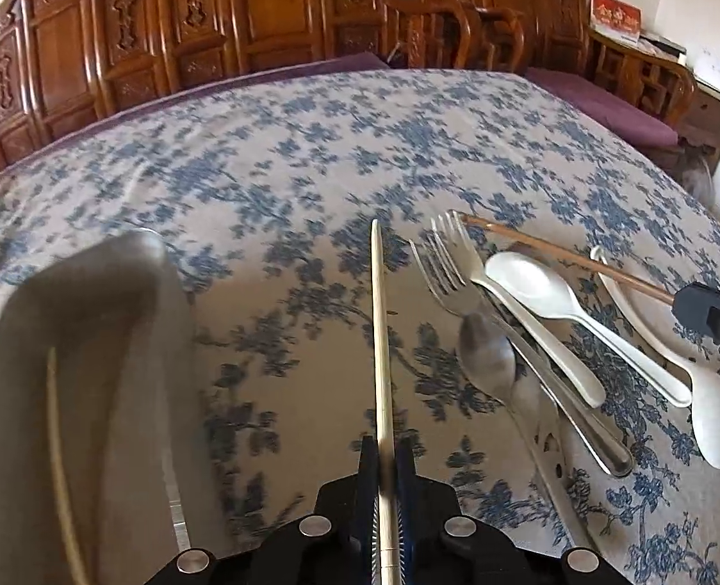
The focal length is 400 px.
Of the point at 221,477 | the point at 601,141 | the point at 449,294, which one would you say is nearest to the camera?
the point at 221,477

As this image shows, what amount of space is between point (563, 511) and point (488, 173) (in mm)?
288

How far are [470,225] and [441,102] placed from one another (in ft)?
0.936

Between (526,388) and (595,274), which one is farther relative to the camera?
(595,274)

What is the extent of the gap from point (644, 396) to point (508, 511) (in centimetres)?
11.2

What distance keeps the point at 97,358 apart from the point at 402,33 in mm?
1113

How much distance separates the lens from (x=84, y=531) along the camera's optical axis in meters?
0.131

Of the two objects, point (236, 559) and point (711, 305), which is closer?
point (236, 559)

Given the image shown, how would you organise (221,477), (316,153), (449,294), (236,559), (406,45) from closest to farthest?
1. (236,559)
2. (221,477)
3. (449,294)
4. (316,153)
5. (406,45)

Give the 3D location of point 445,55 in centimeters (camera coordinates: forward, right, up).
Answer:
(76.4, 17.9, 54.7)

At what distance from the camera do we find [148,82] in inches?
38.31

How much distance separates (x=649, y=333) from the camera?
7.98 inches

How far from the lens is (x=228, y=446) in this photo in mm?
167

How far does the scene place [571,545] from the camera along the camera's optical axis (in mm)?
126

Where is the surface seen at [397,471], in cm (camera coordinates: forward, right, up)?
(9.7, 1.0, -4.7)

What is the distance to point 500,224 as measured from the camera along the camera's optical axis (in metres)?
0.266

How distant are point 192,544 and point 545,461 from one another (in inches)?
5.95

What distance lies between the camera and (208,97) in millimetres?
537

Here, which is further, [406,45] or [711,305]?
[406,45]

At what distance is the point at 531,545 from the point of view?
129 millimetres

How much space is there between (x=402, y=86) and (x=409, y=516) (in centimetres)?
57.8

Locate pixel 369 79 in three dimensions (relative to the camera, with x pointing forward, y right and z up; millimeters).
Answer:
(553, 9, 336)

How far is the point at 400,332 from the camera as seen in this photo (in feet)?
0.694
